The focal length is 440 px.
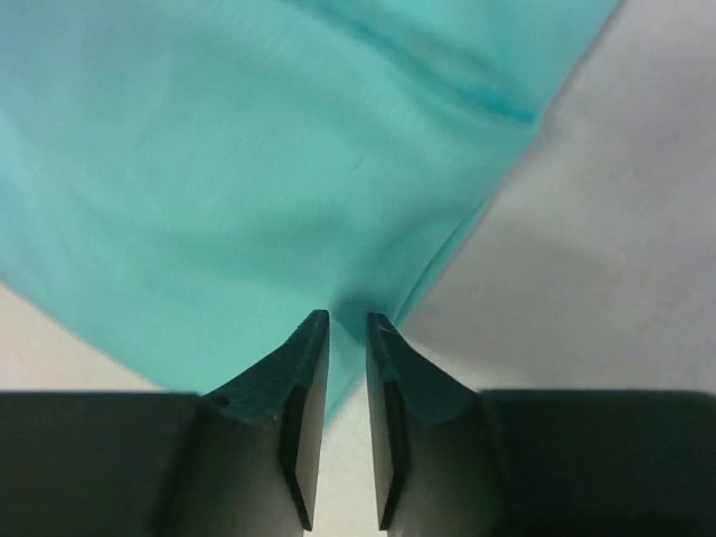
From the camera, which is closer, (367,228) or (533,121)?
(533,121)

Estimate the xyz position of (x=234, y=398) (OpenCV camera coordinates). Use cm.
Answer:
(-2.1, 2.3, 7.6)

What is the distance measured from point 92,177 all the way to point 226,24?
0.280 feet

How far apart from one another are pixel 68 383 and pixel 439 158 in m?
0.25

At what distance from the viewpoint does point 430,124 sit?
0.391ft

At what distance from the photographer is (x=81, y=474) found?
29mm

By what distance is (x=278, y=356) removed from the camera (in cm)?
10.1

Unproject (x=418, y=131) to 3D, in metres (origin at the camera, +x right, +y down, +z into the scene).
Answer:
(0.017, -0.037, 0.121)

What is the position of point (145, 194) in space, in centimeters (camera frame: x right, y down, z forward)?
(-7.9, -2.7, 16.5)

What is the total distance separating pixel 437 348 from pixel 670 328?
7.0cm

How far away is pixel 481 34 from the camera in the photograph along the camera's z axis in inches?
4.30

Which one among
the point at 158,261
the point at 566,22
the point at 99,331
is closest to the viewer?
the point at 566,22

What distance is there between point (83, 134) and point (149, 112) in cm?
3.3

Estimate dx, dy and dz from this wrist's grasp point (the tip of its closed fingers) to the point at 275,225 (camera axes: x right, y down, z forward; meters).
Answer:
(-0.025, -0.033, 0.003)

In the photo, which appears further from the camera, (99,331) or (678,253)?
(99,331)

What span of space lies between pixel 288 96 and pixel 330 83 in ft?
0.05

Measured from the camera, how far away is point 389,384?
0.09m

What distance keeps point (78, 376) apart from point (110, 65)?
6.94 inches

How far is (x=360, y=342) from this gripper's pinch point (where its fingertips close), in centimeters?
1.9

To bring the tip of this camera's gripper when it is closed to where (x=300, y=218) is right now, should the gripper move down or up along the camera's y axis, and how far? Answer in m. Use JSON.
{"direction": "up", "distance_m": 0.035}

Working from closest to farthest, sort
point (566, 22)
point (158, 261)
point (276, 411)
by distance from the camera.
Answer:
point (276, 411)
point (566, 22)
point (158, 261)

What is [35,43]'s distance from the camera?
0.15 metres

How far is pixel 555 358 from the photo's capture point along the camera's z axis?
0.469 feet

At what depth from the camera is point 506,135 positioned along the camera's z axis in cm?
11.7

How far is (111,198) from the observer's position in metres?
0.17

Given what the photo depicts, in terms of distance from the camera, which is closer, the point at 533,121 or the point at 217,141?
the point at 533,121

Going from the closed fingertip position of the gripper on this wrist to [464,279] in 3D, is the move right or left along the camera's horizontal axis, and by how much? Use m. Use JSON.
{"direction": "right", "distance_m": 0.038}
